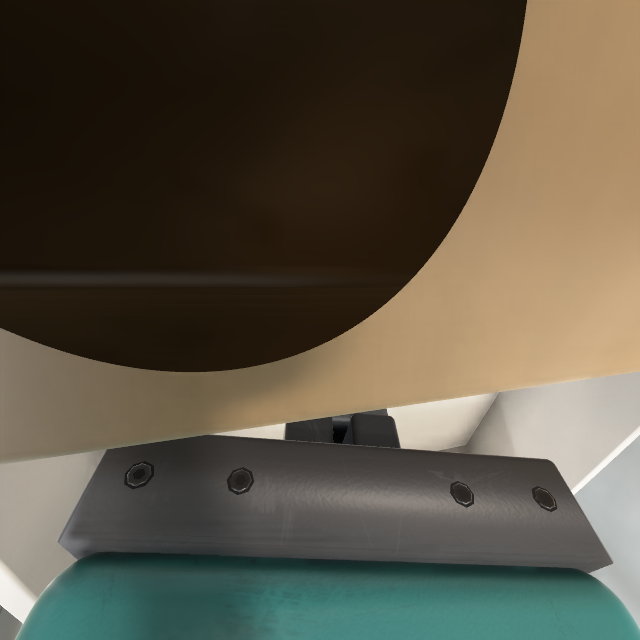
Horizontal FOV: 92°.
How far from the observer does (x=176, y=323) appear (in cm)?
3.5

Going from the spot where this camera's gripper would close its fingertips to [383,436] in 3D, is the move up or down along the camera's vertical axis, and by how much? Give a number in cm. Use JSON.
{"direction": "down", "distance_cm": 2.1}

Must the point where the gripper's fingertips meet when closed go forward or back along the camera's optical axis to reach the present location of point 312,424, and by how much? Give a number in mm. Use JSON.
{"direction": "back", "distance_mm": 57}

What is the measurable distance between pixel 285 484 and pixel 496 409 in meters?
0.396

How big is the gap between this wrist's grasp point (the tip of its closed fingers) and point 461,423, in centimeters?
33.7

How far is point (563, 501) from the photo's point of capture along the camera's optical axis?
0.208 ft

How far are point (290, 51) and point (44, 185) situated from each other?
3.0 cm

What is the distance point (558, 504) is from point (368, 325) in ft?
0.237

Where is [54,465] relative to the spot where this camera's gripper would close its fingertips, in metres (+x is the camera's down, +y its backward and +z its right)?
(0.067, -0.027, -0.138)

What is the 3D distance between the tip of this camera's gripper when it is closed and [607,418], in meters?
0.293

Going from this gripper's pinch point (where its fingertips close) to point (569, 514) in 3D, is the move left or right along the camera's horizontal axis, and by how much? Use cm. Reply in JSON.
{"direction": "right", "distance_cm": 4.7}

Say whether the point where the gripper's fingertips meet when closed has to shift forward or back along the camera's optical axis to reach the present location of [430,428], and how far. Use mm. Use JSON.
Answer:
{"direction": "forward", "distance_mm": 244}

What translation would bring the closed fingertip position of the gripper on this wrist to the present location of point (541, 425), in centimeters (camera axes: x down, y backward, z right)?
(10.3, -19.3, 23.0)

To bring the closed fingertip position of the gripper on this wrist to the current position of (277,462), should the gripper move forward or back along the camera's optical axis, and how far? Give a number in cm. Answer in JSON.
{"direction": "back", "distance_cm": 7.0}

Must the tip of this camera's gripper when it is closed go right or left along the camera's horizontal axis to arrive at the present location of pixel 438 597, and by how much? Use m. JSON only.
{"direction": "right", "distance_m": 0.016}

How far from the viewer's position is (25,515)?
0.134 m

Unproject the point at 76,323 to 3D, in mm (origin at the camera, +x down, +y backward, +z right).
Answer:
(0, -33, -26)

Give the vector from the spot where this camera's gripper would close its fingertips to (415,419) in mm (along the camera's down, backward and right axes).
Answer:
(106, -223, 107)

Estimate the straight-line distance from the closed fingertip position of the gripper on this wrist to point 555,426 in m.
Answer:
0.311

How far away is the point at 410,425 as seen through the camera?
0.358 m
